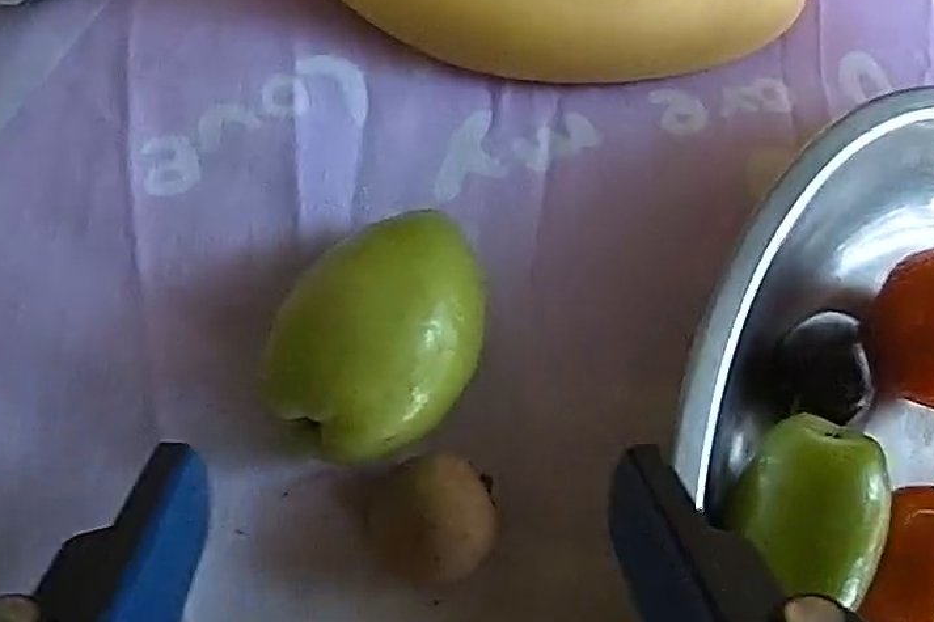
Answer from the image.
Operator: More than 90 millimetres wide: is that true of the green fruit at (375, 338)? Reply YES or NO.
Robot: NO
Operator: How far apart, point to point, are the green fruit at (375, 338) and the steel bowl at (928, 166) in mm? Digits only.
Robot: 156
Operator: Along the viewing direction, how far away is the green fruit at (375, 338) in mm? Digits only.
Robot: 135
